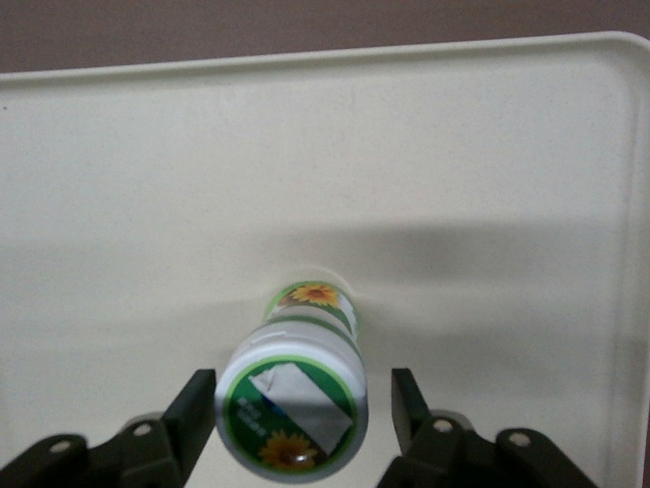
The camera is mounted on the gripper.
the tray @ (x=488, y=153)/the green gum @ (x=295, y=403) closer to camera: green gum
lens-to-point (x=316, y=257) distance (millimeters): 211
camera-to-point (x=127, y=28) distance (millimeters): 196
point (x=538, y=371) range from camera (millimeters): 217
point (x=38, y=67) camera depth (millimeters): 201
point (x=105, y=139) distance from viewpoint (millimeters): 204
